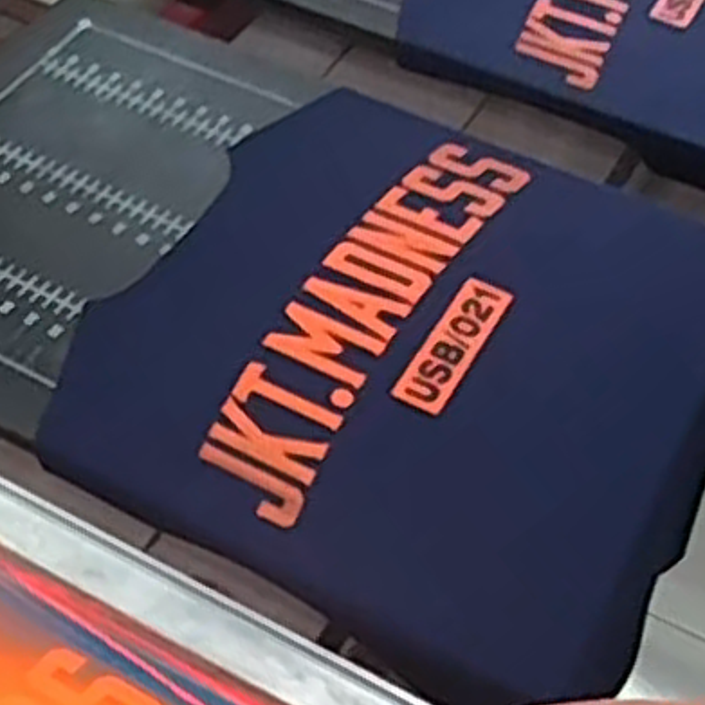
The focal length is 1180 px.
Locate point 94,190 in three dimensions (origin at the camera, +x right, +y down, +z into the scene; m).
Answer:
(-0.182, -0.114, 0.826)

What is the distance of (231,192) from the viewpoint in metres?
0.840

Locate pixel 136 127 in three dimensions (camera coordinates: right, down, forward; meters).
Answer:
(-0.161, -0.167, 0.878)

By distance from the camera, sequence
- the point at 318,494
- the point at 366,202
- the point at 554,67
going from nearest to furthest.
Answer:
1. the point at 318,494
2. the point at 366,202
3. the point at 554,67

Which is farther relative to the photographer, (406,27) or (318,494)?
(406,27)

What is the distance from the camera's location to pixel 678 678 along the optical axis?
1.450m

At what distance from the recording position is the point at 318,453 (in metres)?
0.697

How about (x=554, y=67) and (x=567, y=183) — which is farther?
(x=554, y=67)

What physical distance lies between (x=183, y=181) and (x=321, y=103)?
0.140 meters

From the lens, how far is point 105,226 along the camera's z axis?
807 millimetres

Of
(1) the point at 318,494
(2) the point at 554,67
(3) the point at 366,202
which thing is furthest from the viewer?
(2) the point at 554,67

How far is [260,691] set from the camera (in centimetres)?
57.3

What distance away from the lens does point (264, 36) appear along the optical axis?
3.210 ft

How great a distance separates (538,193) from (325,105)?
0.183 m

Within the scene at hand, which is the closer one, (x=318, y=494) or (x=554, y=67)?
(x=318, y=494)

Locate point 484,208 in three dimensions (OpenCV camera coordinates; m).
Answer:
(0.092, -0.101, 0.846)

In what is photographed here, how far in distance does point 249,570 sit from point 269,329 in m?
0.172

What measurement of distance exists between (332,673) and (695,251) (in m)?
0.429

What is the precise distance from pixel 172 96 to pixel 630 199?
0.346 m

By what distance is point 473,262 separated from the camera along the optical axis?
805 mm

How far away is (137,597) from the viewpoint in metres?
0.600

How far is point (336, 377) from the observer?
0.736m

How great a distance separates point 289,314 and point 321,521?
0.156 m
